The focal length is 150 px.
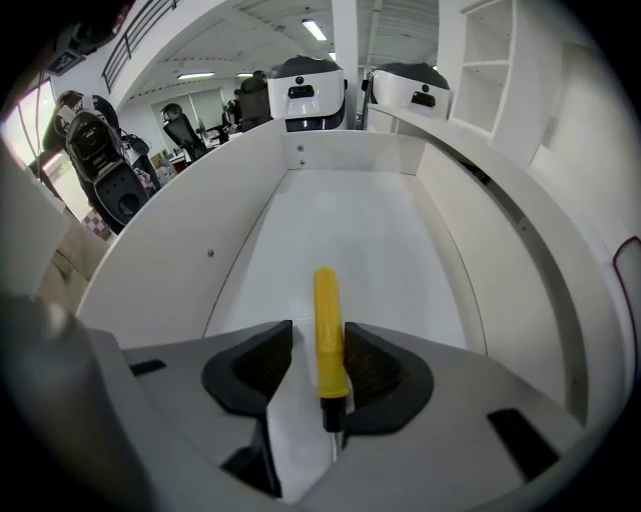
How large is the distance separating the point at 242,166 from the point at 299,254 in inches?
5.42

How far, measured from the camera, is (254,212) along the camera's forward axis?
0.21 meters

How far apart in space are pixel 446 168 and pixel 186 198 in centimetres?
31.9

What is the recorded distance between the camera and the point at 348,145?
255mm

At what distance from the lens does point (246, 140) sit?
0.16 m

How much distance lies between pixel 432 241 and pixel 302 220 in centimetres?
16.7

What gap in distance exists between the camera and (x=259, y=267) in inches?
6.09

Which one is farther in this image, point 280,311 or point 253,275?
point 253,275

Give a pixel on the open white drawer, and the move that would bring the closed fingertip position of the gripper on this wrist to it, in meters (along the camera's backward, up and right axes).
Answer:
(350, 230), offset (-0.072, 0.077, 0.044)

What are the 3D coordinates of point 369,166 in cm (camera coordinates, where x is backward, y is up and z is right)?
(-27.6, 17.0, 10.2)

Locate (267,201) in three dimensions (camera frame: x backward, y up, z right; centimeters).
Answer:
(-25.0, 8.5, -8.9)

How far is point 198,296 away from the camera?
120mm

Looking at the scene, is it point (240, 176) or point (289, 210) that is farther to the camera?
point (289, 210)

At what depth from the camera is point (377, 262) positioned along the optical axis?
0.15 metres

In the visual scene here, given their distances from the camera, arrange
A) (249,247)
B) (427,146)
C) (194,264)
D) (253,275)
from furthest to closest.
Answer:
1. (427,146)
2. (249,247)
3. (253,275)
4. (194,264)

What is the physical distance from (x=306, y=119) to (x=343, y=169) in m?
0.91

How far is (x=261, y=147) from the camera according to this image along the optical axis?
203 mm

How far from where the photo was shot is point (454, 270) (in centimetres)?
13.5

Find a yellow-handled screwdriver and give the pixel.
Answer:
(325, 331)
